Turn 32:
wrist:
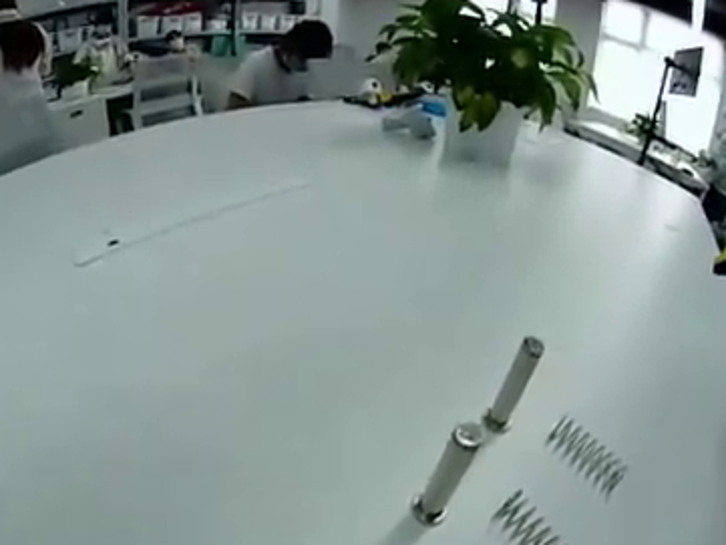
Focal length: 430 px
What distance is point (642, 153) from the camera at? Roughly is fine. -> 234 cm
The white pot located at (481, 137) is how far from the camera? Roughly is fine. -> 75 cm
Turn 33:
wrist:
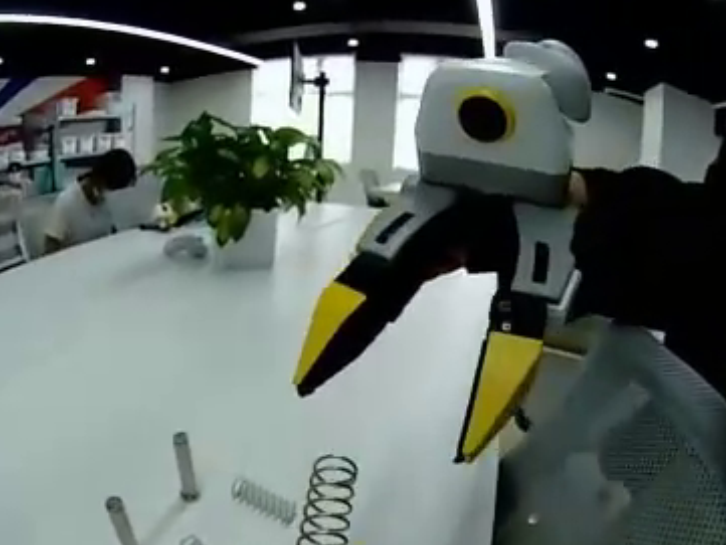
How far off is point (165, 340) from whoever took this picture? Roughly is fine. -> 53 cm
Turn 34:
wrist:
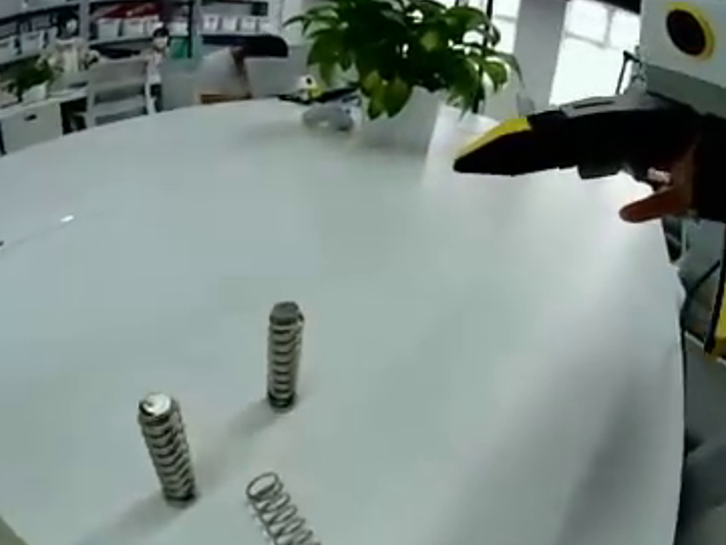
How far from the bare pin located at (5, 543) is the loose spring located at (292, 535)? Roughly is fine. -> 11 cm
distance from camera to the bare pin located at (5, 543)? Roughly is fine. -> 8 cm
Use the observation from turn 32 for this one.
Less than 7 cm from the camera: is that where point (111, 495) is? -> no
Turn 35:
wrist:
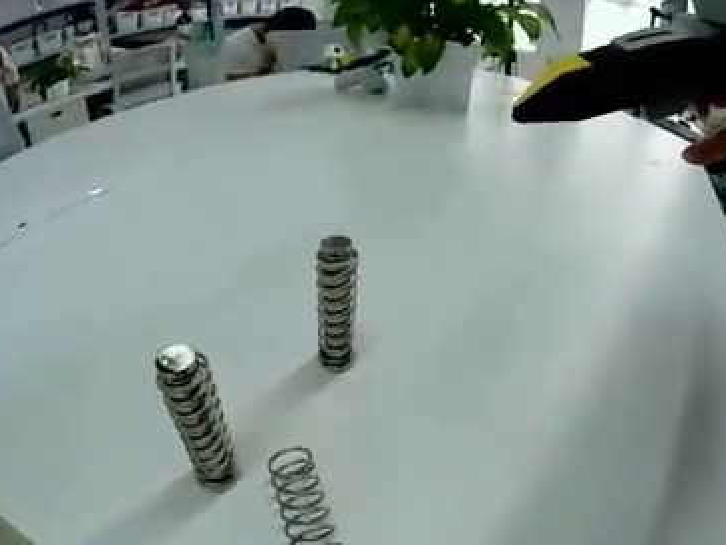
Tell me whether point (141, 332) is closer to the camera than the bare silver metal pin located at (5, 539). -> no
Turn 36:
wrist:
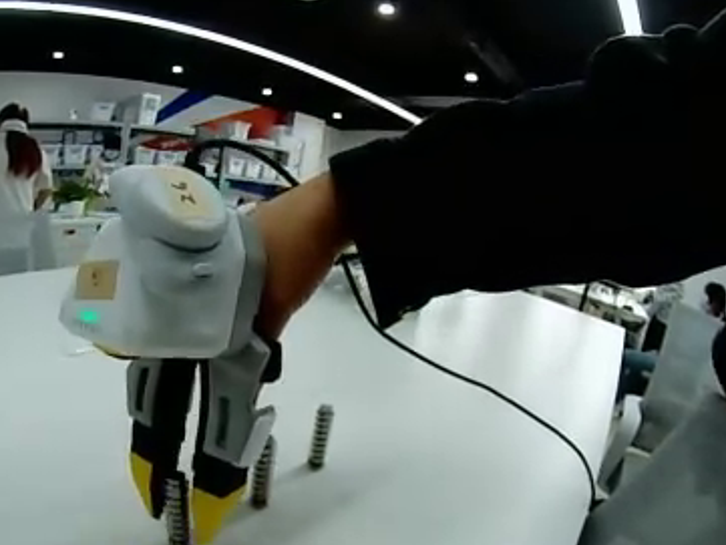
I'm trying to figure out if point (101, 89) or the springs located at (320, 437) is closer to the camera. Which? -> the springs located at (320, 437)
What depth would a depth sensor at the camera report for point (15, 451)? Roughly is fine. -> 25 cm
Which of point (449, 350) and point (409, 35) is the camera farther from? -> point (409, 35)
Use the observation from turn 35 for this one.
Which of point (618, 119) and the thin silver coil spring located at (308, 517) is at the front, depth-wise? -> the thin silver coil spring located at (308, 517)
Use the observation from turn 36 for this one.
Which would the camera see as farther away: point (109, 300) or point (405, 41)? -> point (405, 41)
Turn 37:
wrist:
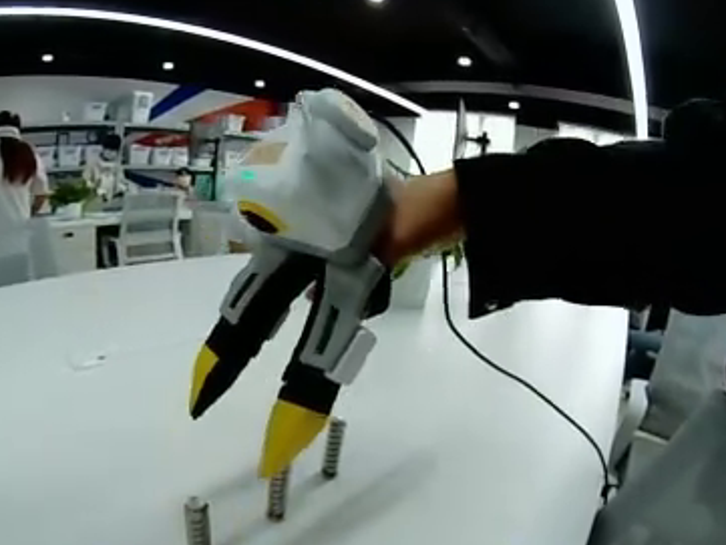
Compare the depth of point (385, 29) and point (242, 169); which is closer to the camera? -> point (242, 169)
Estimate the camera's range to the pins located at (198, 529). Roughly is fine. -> 21 cm
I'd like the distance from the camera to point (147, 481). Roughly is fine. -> 28 cm
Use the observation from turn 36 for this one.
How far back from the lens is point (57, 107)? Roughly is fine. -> 412 cm
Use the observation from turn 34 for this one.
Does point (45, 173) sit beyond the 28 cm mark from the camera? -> yes
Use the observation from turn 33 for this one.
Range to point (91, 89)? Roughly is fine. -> 501 cm
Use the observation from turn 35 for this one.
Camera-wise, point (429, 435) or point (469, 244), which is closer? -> point (429, 435)
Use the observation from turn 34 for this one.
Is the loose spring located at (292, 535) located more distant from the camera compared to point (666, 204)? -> no
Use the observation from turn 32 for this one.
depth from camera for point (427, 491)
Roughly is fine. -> 16 cm
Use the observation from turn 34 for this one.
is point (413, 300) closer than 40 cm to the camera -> yes
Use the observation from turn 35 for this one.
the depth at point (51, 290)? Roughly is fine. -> 23 cm
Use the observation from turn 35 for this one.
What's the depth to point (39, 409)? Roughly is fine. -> 15 cm
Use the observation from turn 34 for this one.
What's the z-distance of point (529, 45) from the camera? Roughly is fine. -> 457 cm
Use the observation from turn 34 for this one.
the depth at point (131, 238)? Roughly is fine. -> 35 cm
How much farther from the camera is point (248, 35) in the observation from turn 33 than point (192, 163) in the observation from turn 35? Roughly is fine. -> 442 cm
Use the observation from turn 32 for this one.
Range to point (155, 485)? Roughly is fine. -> 16 cm
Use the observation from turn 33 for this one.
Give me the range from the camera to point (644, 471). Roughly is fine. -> 20 cm
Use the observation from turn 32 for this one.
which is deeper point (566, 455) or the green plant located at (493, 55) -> the green plant located at (493, 55)
